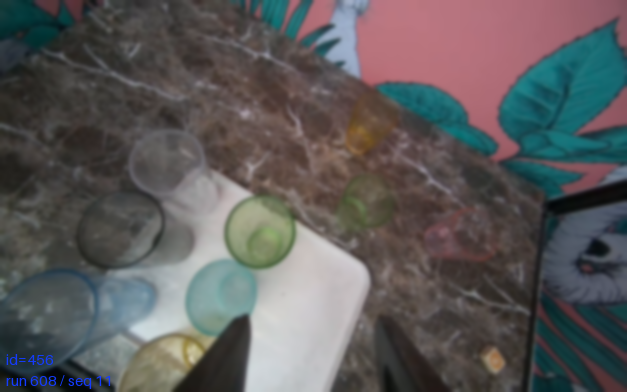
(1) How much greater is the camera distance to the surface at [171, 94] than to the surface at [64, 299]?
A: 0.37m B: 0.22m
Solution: B
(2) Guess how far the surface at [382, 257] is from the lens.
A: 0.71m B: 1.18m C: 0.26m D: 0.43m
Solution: D
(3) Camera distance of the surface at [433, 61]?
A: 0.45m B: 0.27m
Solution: A
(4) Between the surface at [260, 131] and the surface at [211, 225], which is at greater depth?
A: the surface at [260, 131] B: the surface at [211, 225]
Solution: A
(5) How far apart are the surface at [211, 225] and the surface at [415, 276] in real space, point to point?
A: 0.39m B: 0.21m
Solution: A
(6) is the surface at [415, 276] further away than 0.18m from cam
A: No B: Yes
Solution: B
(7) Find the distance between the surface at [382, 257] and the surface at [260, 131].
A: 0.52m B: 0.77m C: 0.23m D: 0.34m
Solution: D
